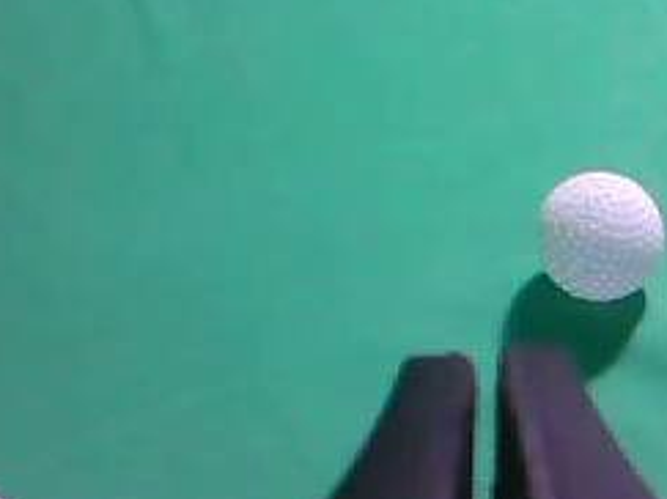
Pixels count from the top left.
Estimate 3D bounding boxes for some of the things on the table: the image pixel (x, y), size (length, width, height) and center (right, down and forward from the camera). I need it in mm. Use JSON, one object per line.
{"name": "white ball", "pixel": [602, 234], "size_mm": [36, 27, 39], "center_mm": [85, 1, 418]}

